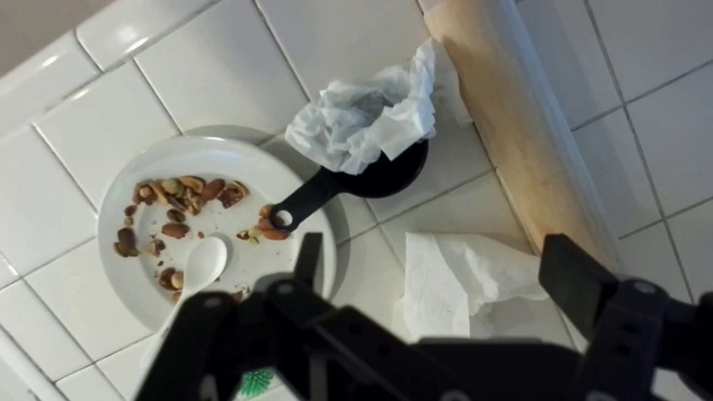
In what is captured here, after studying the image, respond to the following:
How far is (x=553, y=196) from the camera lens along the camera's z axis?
0.987 ft

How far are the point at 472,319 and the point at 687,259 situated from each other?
0.199 meters

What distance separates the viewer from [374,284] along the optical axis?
38.8 cm

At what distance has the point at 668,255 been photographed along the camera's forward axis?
0.369m

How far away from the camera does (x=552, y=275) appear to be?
0.153m

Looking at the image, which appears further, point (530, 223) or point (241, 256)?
point (241, 256)

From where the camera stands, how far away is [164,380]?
0.270 feet

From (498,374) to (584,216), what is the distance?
0.846 feet

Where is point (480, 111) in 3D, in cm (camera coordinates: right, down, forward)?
(8.9, -6.5, 29.7)

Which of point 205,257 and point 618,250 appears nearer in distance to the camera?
point 618,250

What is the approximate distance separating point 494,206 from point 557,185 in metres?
0.067

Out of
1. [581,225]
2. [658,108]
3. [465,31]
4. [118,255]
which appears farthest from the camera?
[118,255]

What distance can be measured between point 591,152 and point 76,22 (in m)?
1.403

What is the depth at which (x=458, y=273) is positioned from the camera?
1.217 feet

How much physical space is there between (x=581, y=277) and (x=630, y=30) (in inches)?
10.90

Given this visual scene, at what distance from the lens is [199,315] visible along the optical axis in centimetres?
10.2

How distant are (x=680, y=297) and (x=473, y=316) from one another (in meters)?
0.191

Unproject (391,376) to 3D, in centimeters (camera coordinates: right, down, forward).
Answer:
(0.6, 3.3, 7.6)

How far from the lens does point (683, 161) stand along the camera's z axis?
34.4cm

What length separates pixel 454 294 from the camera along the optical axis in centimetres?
37.9

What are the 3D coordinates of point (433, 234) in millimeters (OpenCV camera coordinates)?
(67, 30, 367)

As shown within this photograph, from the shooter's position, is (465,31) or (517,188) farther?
(517,188)

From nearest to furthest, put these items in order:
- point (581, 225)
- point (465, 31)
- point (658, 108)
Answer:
point (465, 31) → point (581, 225) → point (658, 108)
